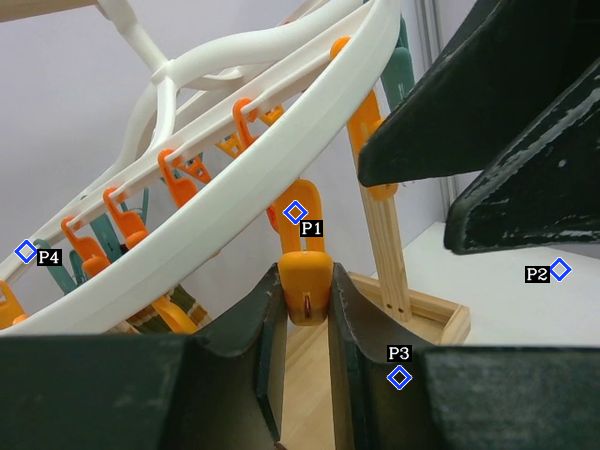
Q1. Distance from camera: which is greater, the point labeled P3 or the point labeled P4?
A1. the point labeled P4

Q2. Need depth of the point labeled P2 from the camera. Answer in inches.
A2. ~25.5 inches

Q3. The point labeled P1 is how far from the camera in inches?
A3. ~4.9 inches

